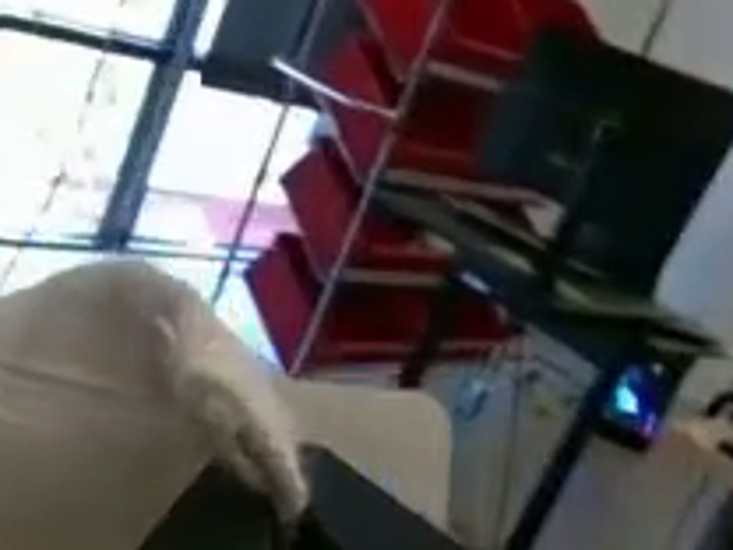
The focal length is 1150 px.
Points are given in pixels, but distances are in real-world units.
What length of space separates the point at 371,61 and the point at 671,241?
1128 millimetres

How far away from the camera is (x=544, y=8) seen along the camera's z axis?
3500 millimetres

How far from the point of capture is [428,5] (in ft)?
10.620

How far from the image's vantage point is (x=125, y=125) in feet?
13.247

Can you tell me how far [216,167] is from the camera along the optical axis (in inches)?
168.25

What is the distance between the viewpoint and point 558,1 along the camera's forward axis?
11.651 feet

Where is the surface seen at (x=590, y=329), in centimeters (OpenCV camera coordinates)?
(47.5, 12.2, 261.6)

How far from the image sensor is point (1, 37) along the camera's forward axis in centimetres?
362.8

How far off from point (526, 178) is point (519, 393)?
3.724 feet

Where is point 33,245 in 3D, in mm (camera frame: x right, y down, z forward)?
(-1221, -110, 4033)

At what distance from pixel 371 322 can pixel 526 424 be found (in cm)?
56.1

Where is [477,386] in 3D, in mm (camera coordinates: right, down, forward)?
(332, 354, 3708)

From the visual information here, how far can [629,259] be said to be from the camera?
264.1cm

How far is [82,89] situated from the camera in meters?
3.887

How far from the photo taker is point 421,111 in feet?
10.717
